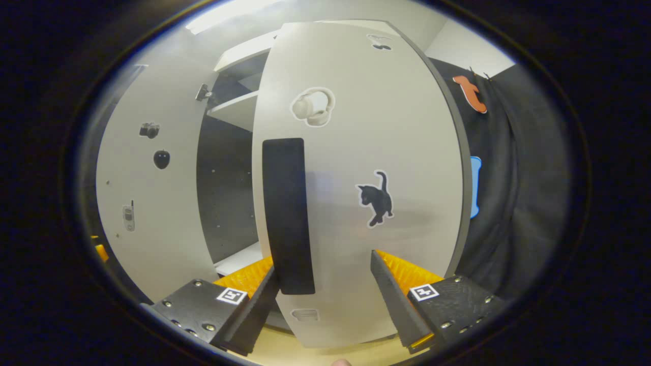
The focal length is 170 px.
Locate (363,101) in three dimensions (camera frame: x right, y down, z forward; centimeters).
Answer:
(4.0, -10.4, 14.8)

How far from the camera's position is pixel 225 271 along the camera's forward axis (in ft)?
0.906

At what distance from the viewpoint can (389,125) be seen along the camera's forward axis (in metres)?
0.148

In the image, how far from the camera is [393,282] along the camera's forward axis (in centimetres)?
8.3

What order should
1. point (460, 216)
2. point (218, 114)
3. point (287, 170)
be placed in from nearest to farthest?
point (287, 170)
point (460, 216)
point (218, 114)

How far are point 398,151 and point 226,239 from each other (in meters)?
0.440

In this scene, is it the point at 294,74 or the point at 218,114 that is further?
the point at 218,114

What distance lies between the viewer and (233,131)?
39.9 cm

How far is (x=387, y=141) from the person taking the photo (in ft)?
0.486

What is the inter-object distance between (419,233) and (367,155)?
0.360ft

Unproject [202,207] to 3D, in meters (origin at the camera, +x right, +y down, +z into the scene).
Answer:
(-0.279, 0.052, 0.285)

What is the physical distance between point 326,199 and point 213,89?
0.440 metres

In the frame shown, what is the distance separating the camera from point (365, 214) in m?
0.148

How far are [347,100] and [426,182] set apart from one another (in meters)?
0.129

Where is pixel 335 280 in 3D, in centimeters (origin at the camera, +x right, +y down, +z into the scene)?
(1.0, 11.5, 14.7)

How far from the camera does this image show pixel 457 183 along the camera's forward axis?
0.485ft

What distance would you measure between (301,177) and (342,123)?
82 mm

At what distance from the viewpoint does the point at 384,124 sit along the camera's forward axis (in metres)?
0.148

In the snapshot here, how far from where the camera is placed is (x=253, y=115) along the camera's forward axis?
14.49 inches

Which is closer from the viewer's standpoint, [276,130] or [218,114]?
[276,130]

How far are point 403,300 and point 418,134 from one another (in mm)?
172

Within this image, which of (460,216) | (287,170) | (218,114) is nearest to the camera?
(287,170)
